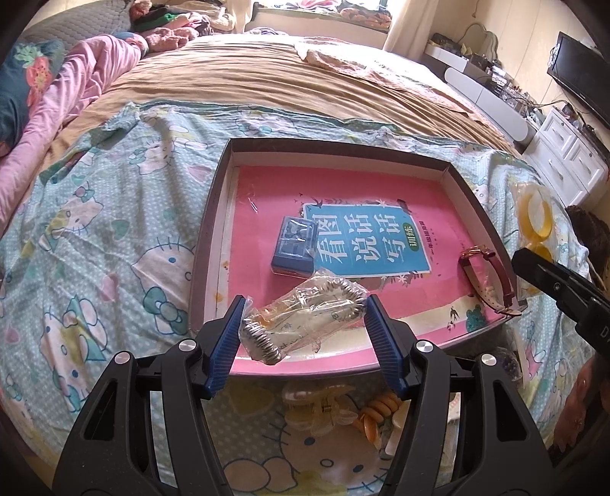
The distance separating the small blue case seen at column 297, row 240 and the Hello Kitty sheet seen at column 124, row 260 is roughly 16.0 centimetres.
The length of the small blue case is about 4.6 centimetres.
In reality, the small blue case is 2.9 centimetres wide.
